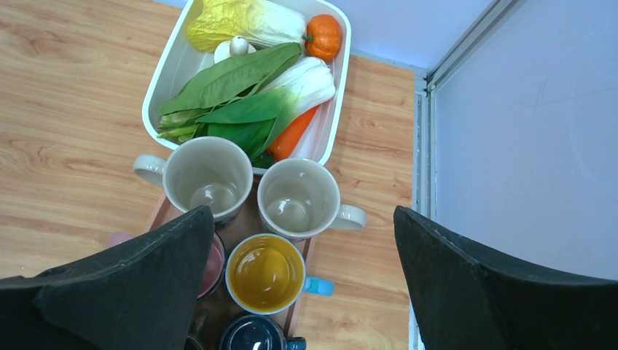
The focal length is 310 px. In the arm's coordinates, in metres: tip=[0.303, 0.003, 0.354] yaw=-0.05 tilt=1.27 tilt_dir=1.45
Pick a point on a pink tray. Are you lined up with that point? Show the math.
Pink tray: pixel (224, 310)
Going straight down, the gripper lands at: (257, 264)
Offset right in the picture ~ -0.034 m
Offset up in the picture ~ -0.052 m
Picture right, in the arm's axes = (cos(yaw), sin(yaw)) = (cos(-0.05), sin(-0.05)) = (0.999, -0.050)
Picture up, in the arm's axes = (-sin(yaw), cos(yaw)) = (0.050, 0.999)
Move = offset right * picture right + offset up * picture up = -0.034 * (0.999, -0.050) + (-0.052) * (0.050, 0.999) = (-0.037, -0.050) m
Goal = tip + move = (0.303, 0.003) + (-0.037, -0.050) = (0.266, -0.047) m
Length of the move = sqrt((-0.037)**2 + (-0.050)**2) = 0.062 m
Lined up (within 0.02 m)? 0.062 >= 0.02, so no
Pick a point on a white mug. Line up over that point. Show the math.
White mug: pixel (205, 174)
Going straight down, the gripper lands at: (257, 264)
Offset right in the picture ~ -0.075 m
Offset up in the picture ~ 0.117 m
Picture right, in the arm's axes = (cos(yaw), sin(yaw)) = (cos(-0.05), sin(-0.05)) = (0.999, -0.050)
Picture up, in the arm's axes = (-sin(yaw), cos(yaw)) = (0.050, 0.999)
Move = offset right * picture right + offset up * picture up = -0.075 * (0.999, -0.050) + 0.117 * (0.050, 0.999) = (-0.069, 0.121) m
Goal = tip + move = (0.303, 0.003) + (-0.069, 0.121) = (0.234, 0.124) m
Length of the move = sqrt((-0.069)**2 + 0.121**2) = 0.139 m
Already lined up (within 0.02 m)? 0.139 >= 0.02, so no
